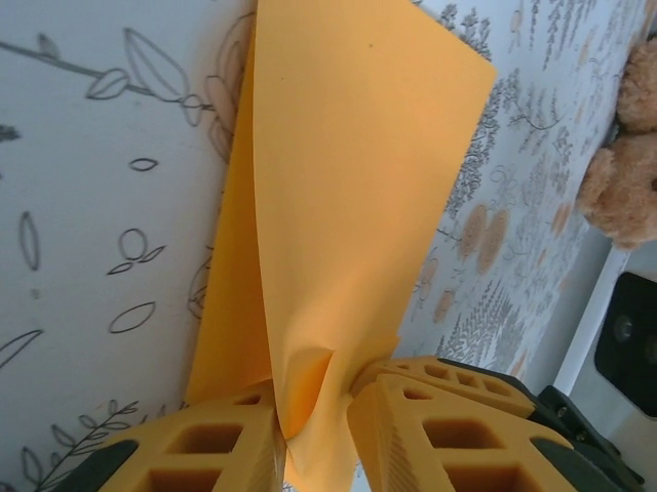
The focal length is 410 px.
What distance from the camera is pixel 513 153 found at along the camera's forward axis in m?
0.205

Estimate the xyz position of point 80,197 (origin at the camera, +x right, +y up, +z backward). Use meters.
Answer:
(-0.036, 0.007, -0.059)

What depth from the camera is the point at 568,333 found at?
2.163 ft

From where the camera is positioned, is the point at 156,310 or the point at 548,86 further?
the point at 548,86

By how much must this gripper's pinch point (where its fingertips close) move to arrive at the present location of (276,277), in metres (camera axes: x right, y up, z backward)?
(-0.013, 0.028, 0.000)

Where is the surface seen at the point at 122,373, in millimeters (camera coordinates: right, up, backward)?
(-37, -24, -74)

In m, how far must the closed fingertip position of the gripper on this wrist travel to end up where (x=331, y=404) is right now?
0.045

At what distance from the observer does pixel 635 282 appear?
5.82 inches

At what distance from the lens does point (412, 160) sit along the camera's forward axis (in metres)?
0.125

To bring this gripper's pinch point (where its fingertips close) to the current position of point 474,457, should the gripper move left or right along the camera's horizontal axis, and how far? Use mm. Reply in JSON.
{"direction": "right", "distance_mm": 20}

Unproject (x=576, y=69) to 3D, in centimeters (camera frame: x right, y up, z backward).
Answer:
(15.3, 10.8, -24.3)

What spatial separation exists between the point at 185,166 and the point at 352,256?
6.0cm

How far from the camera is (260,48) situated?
0.237 ft

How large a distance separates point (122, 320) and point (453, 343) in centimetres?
20.7

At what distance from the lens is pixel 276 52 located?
0.075m

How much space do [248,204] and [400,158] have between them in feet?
0.183

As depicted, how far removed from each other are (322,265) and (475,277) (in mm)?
148

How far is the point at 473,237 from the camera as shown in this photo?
20.1 cm

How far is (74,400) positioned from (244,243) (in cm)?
4.1

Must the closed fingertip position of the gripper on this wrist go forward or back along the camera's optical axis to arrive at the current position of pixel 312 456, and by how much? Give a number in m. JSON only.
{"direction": "forward", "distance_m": 0.037}

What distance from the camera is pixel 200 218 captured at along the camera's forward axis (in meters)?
0.076

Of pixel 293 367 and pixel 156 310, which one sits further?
pixel 293 367

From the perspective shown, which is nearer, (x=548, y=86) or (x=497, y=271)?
(x=548, y=86)

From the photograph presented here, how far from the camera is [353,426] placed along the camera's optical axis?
136 millimetres

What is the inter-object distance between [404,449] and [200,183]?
57 mm

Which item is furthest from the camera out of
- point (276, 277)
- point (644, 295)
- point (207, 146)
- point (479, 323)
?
point (479, 323)

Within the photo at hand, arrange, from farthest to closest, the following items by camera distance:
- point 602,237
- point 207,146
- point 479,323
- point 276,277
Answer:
point 602,237 → point 479,323 → point 276,277 → point 207,146
